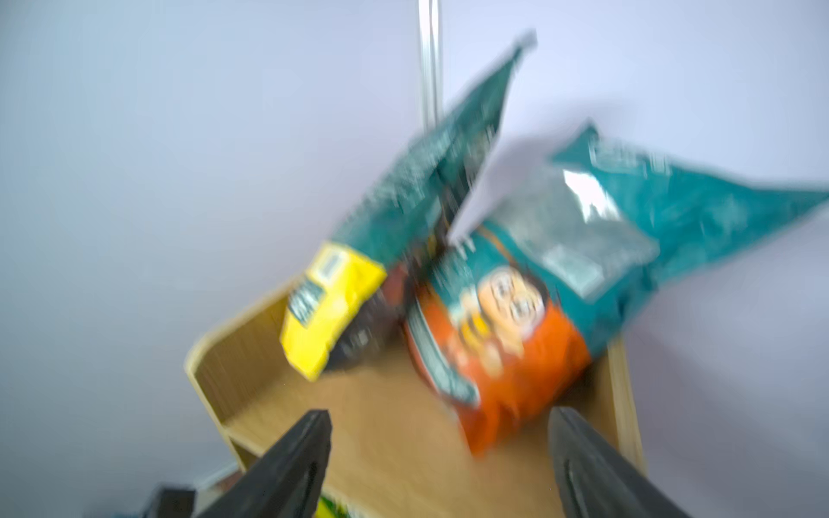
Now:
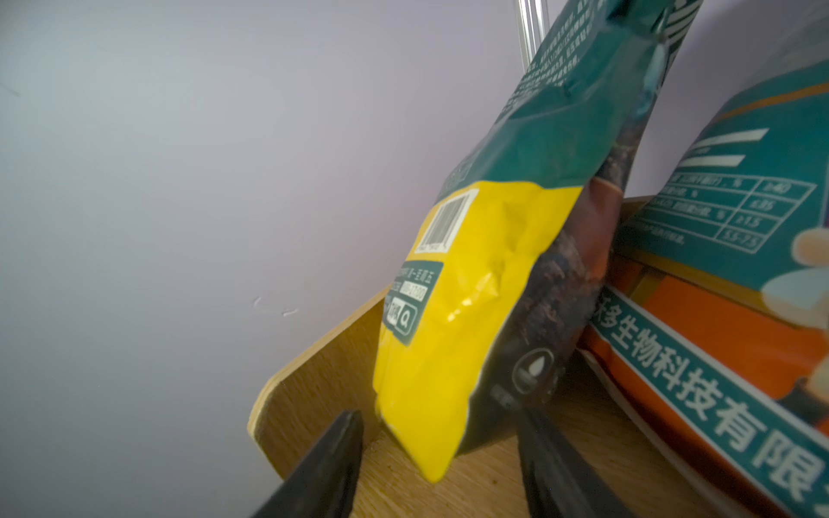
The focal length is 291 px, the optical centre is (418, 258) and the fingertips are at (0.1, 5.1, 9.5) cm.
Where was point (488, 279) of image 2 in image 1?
[344, 303]
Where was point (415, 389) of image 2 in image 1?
[309, 349]
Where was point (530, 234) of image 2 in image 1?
[364, 287]
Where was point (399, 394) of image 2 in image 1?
[300, 351]
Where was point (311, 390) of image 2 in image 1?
[233, 349]
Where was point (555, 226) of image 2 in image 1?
[375, 288]
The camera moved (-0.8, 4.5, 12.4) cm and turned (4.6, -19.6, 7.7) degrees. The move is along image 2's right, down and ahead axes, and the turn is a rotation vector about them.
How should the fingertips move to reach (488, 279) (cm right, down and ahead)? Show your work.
Same point in image 1: (344, 303)
Lens distortion: small
With the camera's turn undone = (344, 303) rotated by (-4.6, 19.6, -7.7) degrees = (453, 329)
Shift in y = 329 − 279 = 50 px
Pixels from centre = 329 − 258 = 71 px
Depth = (focal length × move down − pixels from centre × move ahead) ÷ shift = (291 × 4.5 − 71 × 12.4) ÷ 50 = (1309.5 − 880.4) ÷ 50 = 429.1 ÷ 50 = 8.6 cm
Right of the camera = (x − centre x) × depth ÷ focal length = (488 − 418) × 8.6 ÷ 291 = 2.1 cm
Down from the camera = (y − centre y) × depth ÷ focal length = (279 − 258) × 8.6 ÷ 291 = 0.6 cm
Offset = (right, down, depth) − fingertips = (2.1, 0.6, 8.6) − (0.1, 5.1, 9.5) = (2.0, -4.5, -0.9) cm
Between the fingers? no
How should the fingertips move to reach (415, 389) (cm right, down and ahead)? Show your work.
Same point in image 1: (309, 349)
Lens distortion: small, but non-square pixels can throw off triangulation
Depth ≈ 9.2 cm
Right of the camera ≈ -0.1 cm
Down from the camera ≈ 3.9 cm
Offset = (right, down, depth) − fingertips = (-0.1, 3.9, 9.2) − (0.1, 5.1, 9.5) = (-0.2, -1.2, -0.3) cm
Between the fingers? maybe
